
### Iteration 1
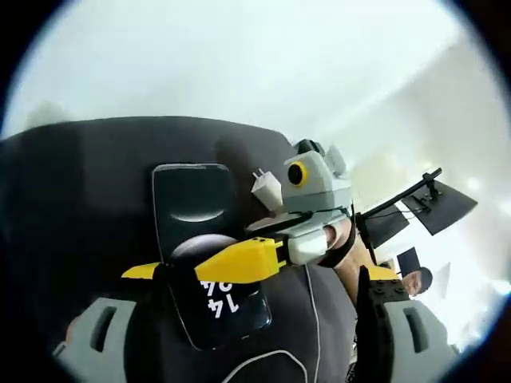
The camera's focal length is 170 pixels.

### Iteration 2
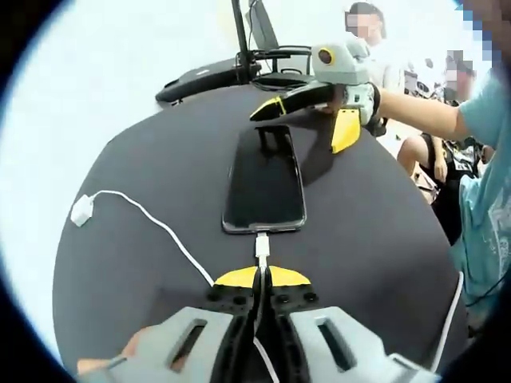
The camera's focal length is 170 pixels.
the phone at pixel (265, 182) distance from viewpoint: 176 millimetres
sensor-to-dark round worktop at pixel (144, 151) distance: 281 millimetres
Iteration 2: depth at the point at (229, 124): 280 millimetres
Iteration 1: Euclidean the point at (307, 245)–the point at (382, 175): 2331 millimetres
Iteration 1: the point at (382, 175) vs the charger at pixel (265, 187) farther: The point at (382, 175)
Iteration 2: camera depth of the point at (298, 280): 83 millimetres
